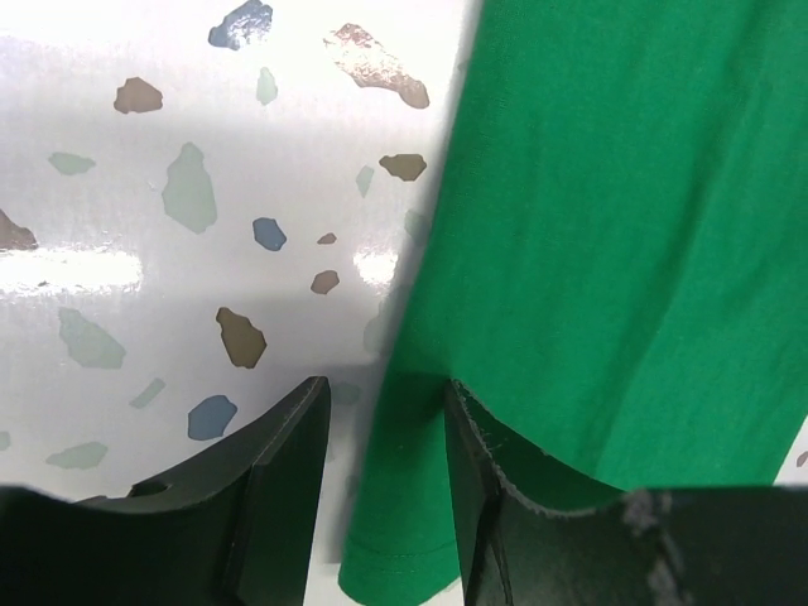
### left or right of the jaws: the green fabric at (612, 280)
right

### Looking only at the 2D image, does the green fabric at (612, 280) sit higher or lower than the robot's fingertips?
higher

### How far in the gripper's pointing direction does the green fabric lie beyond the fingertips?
4.2 cm

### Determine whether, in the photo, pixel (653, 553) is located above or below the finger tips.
below

